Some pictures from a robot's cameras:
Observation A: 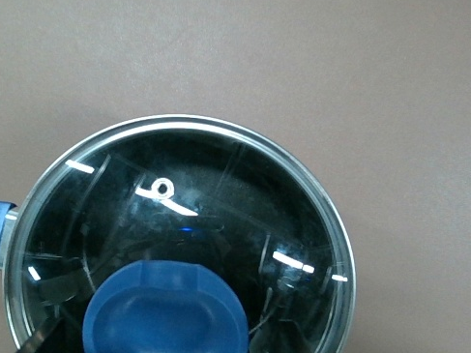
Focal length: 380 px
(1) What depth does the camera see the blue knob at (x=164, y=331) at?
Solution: about 139 millimetres
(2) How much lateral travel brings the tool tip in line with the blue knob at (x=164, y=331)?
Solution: 1 millimetre to the left
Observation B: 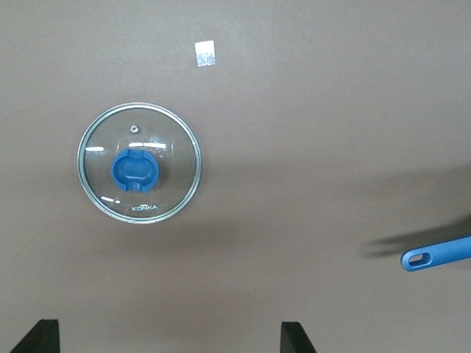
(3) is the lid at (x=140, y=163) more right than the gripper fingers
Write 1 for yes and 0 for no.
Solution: 0
